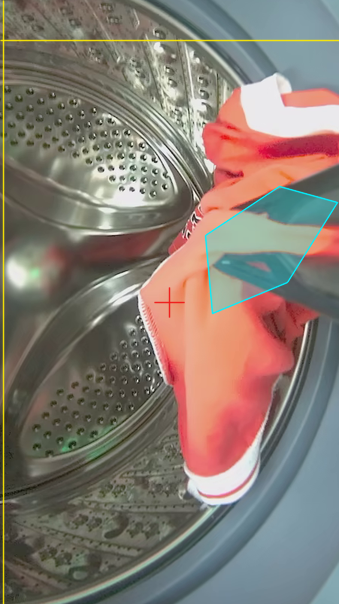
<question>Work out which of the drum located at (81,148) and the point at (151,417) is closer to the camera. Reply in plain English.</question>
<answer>Of the drum located at (81,148) and the point at (151,417), the one in front from the camera's view is the drum located at (81,148).</answer>
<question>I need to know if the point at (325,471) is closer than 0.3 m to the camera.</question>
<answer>yes</answer>
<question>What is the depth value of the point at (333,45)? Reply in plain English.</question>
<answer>The distance between the camera and the point at (333,45) comes out to 0.137 m.</answer>
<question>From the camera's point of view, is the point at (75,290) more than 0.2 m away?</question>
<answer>yes</answer>
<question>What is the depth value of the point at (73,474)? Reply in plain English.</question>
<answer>Along the camera's viewing axis, the point at (73,474) is 0.461 m out.</answer>
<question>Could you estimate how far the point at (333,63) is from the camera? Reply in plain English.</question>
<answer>The distance between the lens and the point at (333,63) is 0.142 m.</answer>
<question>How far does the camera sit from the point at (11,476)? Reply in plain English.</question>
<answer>The estimated depth of the point at (11,476) from the camera is 0.438 m.</answer>
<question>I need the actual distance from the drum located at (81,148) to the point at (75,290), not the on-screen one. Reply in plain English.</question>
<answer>The Euclidean distance from the drum located at (81,148) to the point at (75,290) measures 0.166 m.</answer>
